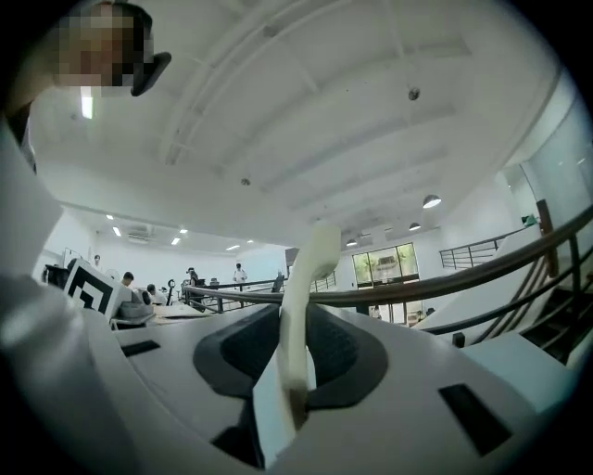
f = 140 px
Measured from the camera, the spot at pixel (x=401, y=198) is 4.8 metres away.
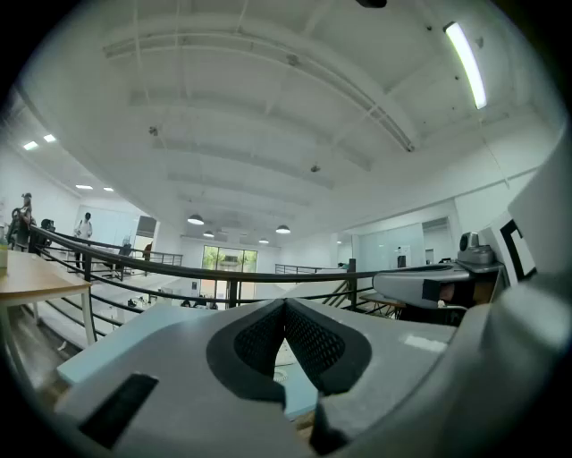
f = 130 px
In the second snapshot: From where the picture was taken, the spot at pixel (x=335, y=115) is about 2.1 metres away.
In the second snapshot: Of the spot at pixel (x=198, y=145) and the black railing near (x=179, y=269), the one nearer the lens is the black railing near (x=179, y=269).
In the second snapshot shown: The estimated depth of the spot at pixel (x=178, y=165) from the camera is 3.5 metres.
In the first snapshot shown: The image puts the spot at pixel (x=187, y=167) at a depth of 2.7 metres.
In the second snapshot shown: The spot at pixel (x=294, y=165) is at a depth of 3.8 metres.
